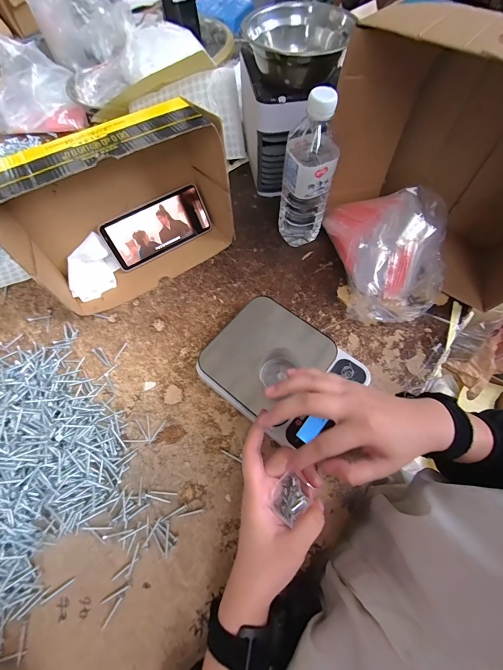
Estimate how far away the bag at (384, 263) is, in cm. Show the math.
Edges: (402, 189), (401, 322)
Physical size ~ 20.0 cm
Apparent size = sqrt((402 - 401)**2 + (322 - 189)**2) = 133 px
Focal length ~ 300 px
Depth = focal length * physical size / apparent size = 300 * 20.0 / 133 = 45.1 cm
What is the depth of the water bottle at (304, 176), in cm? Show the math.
Edges: (320, 86), (300, 246)
Physical size ~ 22.8 cm
Apparent size = sqrt((320 - 300)**2 + (246 - 86)**2) = 161 px
Depth = focal length * physical size / apparent size = 300 * 22.8 / 161 = 42.5 cm
